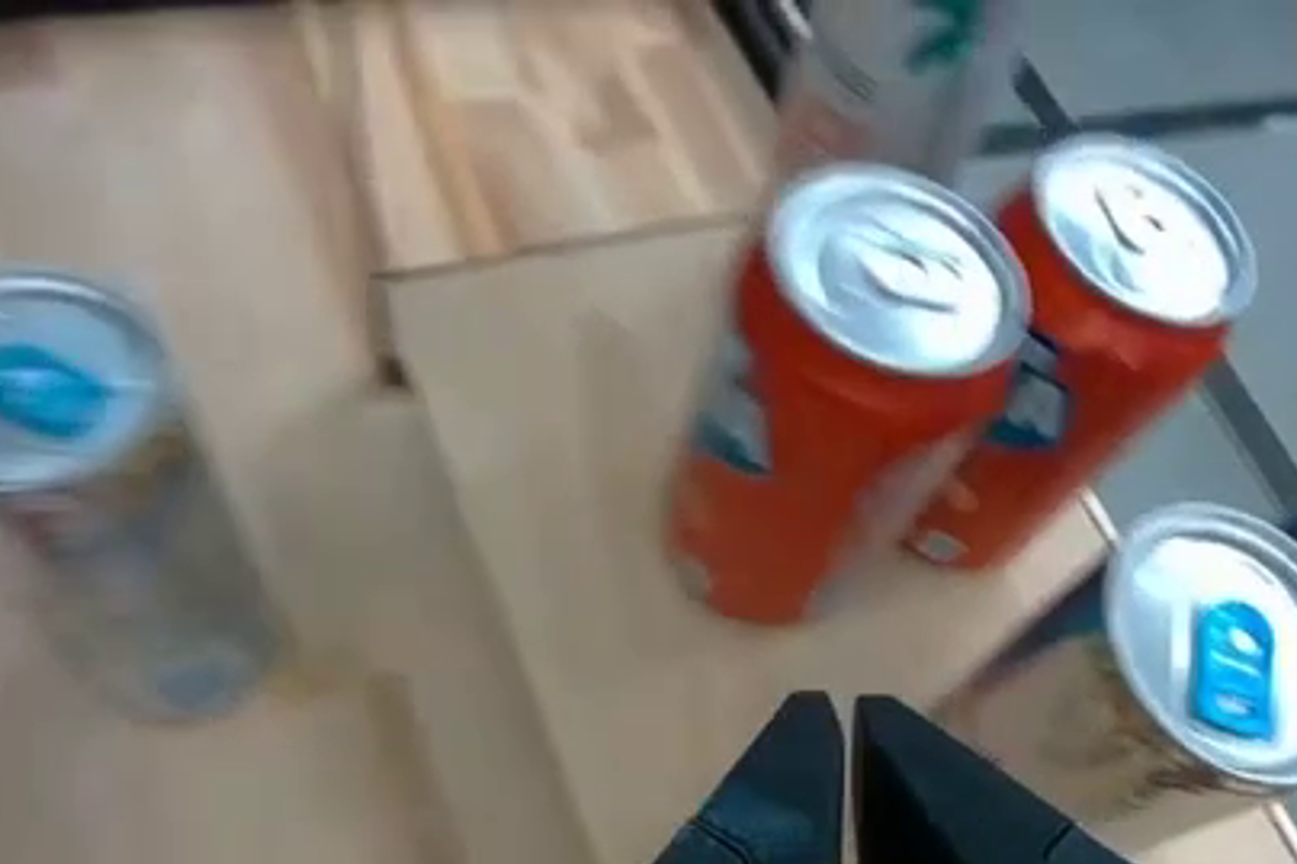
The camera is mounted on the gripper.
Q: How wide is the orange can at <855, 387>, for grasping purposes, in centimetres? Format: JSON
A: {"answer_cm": 5.8}
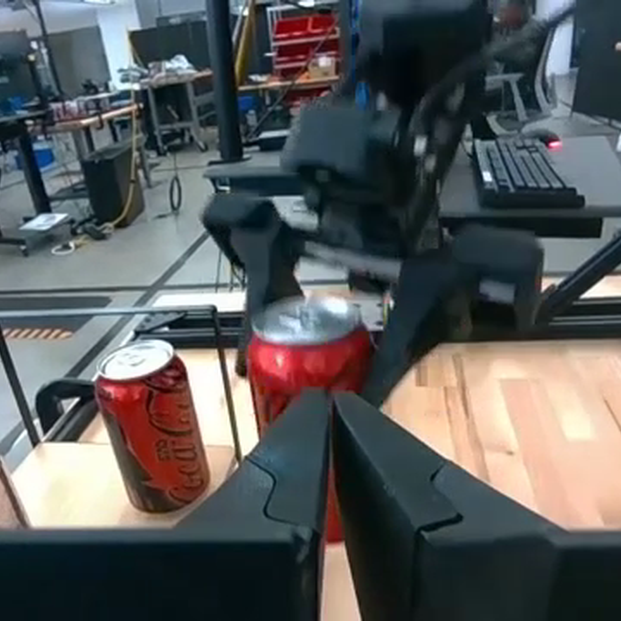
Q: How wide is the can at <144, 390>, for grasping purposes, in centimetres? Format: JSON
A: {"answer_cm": 6.1}
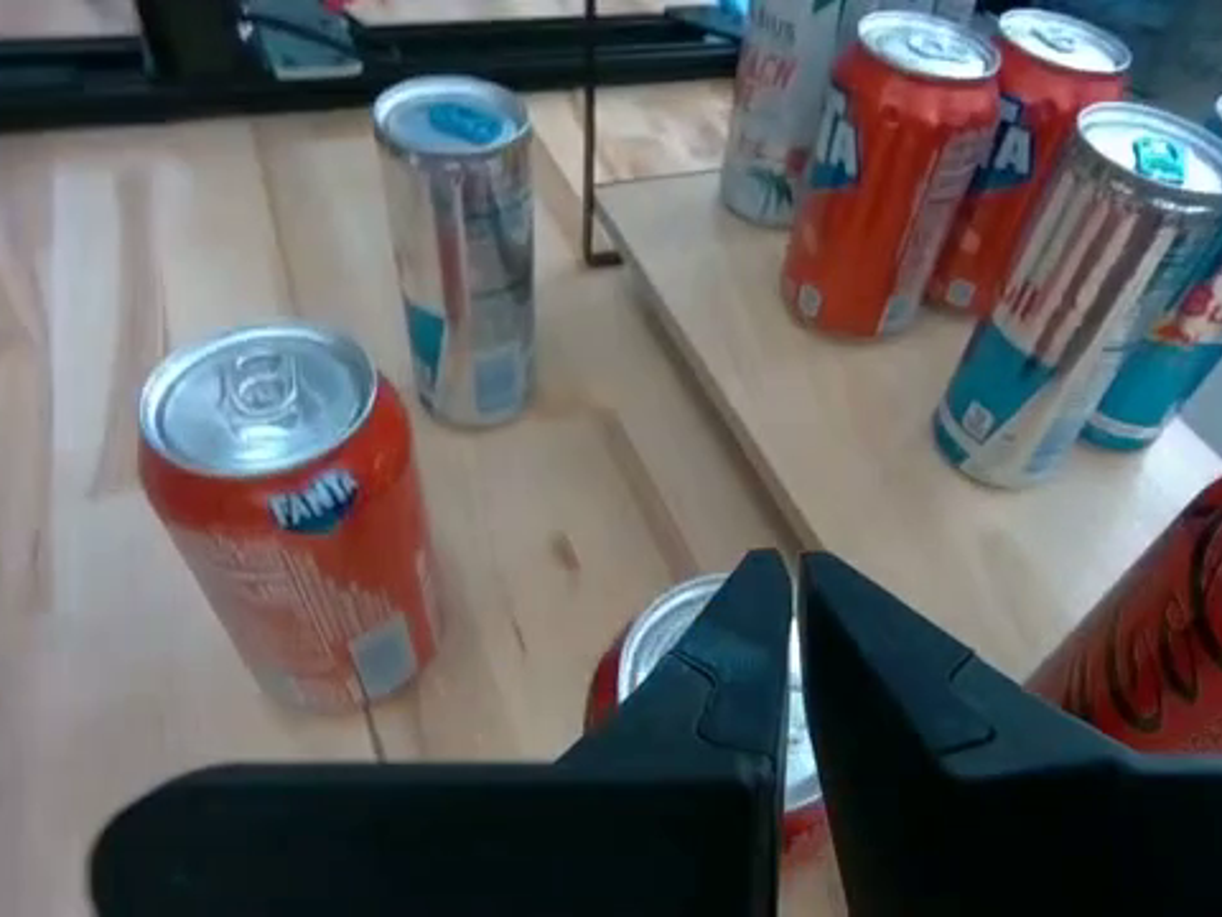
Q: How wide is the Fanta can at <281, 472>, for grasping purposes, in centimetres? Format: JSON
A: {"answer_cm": 6.0}
